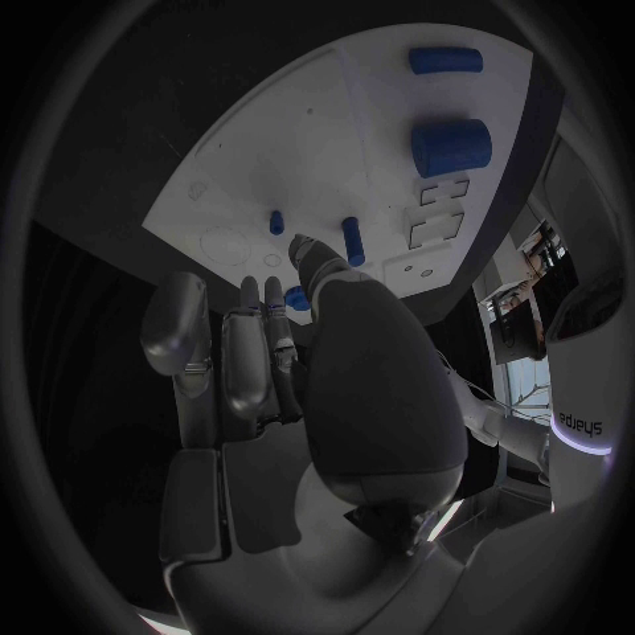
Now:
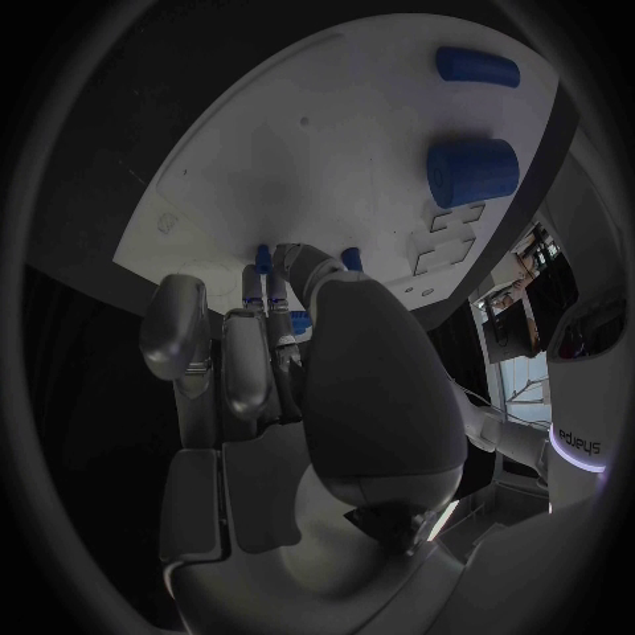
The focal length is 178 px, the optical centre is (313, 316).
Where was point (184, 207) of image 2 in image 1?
[216, 174]
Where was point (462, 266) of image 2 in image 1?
[457, 245]
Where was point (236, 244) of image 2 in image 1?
[254, 209]
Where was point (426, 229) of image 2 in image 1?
[417, 204]
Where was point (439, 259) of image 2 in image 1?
[432, 234]
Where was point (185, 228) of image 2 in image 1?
[212, 196]
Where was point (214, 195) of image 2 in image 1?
[241, 166]
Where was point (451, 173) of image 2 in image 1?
[427, 148]
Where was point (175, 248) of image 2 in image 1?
[201, 215]
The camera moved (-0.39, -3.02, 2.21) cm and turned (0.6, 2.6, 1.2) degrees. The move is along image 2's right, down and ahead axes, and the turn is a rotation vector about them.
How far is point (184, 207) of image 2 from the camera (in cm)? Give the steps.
Match in image 1: (216, 174)
Lens distortion: too large to triangulate
Depth by eye ~ 7.7 cm
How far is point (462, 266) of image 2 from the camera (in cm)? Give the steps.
Match in image 1: (457, 245)
Lens distortion: too large to triangulate
Depth by eye ~ 21.3 cm
